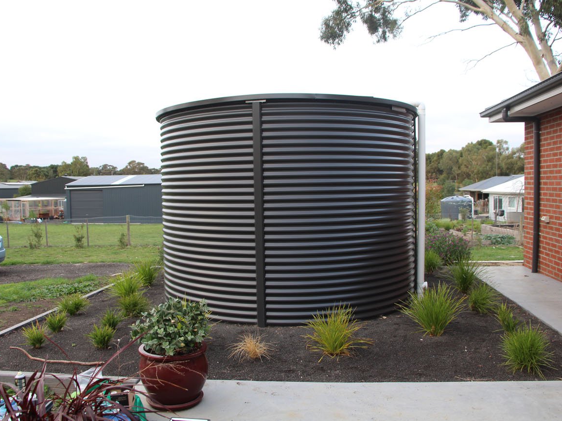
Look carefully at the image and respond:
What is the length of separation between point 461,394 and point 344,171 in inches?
110

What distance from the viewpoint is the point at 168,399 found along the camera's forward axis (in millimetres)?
3613

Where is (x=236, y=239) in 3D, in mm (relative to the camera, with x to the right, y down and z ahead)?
(-542, 350, 5621)

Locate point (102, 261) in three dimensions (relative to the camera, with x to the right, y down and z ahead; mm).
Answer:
(-5063, 1436, 13136)

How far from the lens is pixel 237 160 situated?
5.59 metres

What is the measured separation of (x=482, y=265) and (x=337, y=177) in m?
5.67

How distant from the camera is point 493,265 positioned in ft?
32.3

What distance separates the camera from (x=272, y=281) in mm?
5564

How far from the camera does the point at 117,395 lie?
310 cm

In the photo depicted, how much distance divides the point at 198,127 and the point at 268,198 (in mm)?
1321

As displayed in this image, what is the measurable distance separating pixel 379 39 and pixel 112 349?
19902mm

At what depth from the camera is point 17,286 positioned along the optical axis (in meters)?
9.22

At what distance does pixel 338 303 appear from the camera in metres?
5.63

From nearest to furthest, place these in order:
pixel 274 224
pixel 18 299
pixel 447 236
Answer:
pixel 274 224, pixel 18 299, pixel 447 236

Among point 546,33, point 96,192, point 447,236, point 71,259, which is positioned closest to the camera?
point 447,236

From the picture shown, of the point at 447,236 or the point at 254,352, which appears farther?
the point at 447,236

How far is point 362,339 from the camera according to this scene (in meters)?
4.99

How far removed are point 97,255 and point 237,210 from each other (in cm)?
1082

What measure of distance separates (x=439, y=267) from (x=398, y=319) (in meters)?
3.57

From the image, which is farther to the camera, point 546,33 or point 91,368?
point 546,33

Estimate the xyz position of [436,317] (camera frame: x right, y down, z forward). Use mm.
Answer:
(1719, 1183, 5064)

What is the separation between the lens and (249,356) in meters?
4.63

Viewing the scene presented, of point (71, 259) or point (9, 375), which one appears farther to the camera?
point (71, 259)
